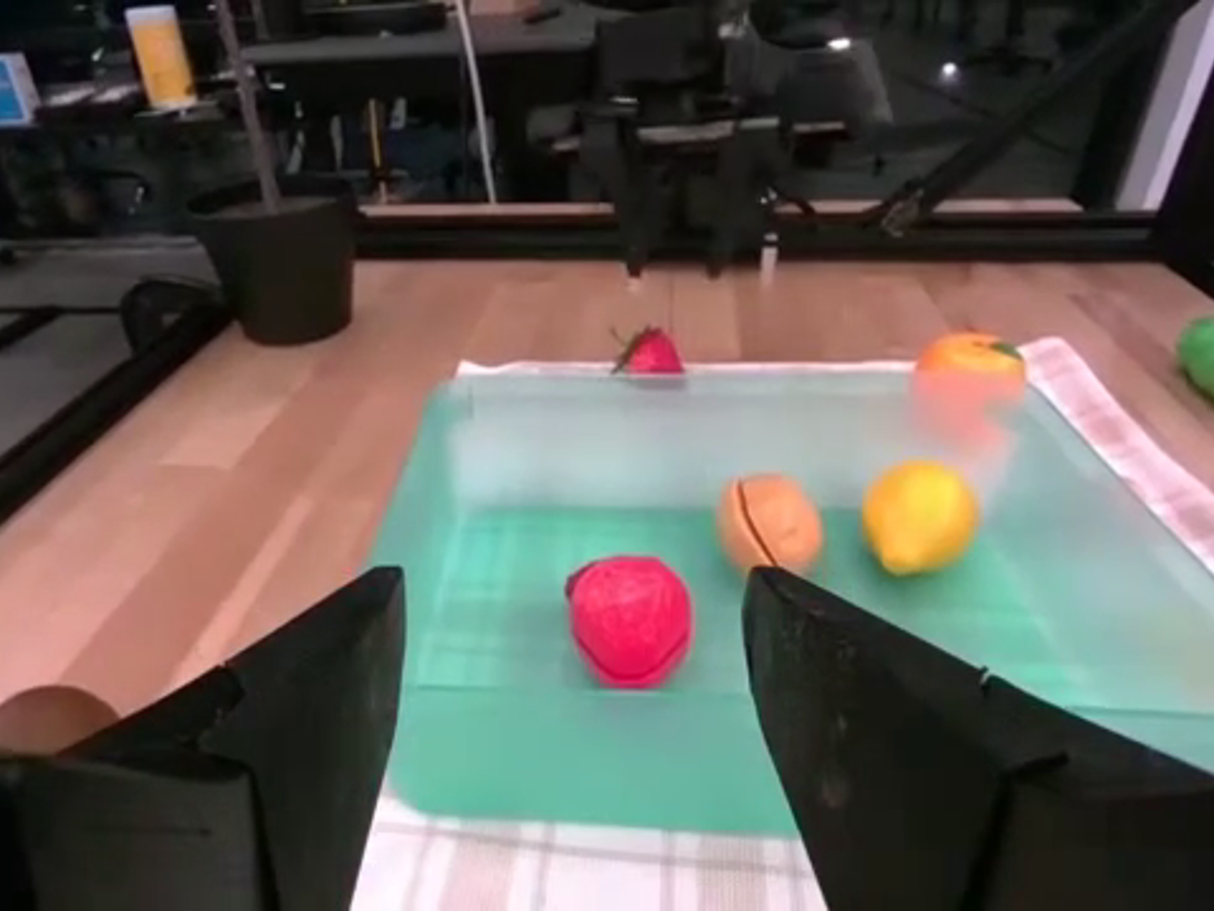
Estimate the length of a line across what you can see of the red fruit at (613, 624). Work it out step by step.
Physical size ≈ 4.2 cm
Opposite edges: (570, 630), (690, 614)
Apparent size = √((690 - 570)² + (630 - 614)²) = 121 px
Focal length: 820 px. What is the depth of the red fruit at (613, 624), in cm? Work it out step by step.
Depth = focal length × physical size / apparent size = 820 × 4.2 / 121 = 28.5 cm
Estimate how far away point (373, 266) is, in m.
0.737
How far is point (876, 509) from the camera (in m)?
0.333
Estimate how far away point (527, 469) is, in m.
0.390
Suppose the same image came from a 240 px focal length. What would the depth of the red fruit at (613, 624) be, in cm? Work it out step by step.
Depth = focal length × physical size / apparent size = 240 × 4.2 / 121 = 8.3 cm
